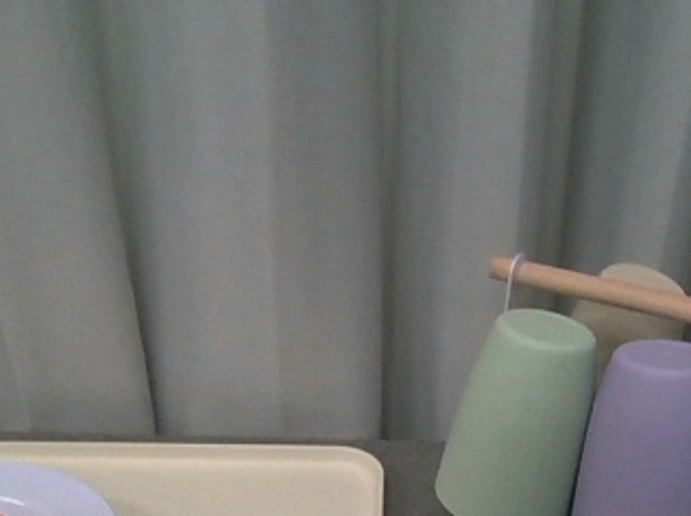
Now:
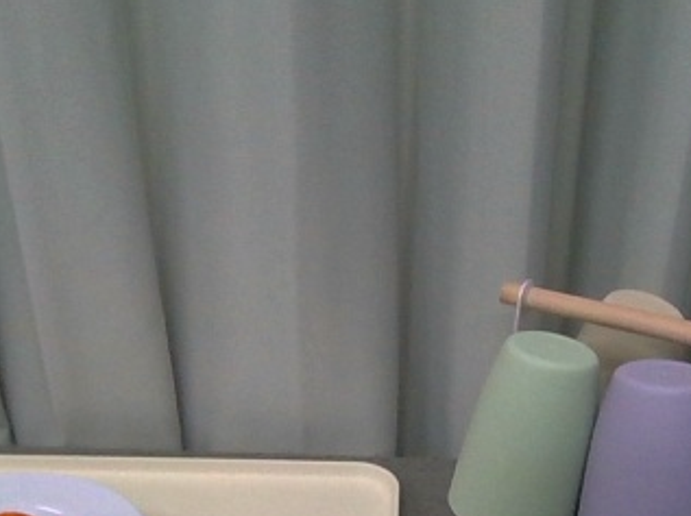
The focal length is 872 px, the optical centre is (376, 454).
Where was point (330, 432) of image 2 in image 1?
[310, 414]
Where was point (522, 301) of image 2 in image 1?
[513, 277]
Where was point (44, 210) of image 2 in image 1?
[0, 180]
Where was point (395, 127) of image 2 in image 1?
[376, 89]
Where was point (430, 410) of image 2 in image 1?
[415, 391]
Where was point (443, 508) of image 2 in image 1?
[430, 495]
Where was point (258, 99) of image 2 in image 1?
[228, 58]
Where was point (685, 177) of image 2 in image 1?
[685, 143]
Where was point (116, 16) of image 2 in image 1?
out of view
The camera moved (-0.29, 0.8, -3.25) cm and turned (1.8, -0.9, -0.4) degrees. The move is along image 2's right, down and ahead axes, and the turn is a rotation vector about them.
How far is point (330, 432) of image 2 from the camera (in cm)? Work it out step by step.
Same point in image 1: (310, 414)
Lens distortion: small
With the camera's turn undone = (310, 414) rotated by (-1.8, 0.9, 0.4) degrees = (324, 441)
Parallax in y = 441 - 432 = 9 px, too small to triangulate
Depth ≈ 69.8 cm
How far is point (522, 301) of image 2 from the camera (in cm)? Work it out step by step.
Same point in image 1: (513, 277)
Lens distortion: small
With the camera's turn undone = (513, 277) rotated by (-1.8, 0.9, 0.4) degrees = (527, 306)
Parallax in x = 527 - 522 = 5 px, too small to triangulate
Depth ≈ 52.3 cm
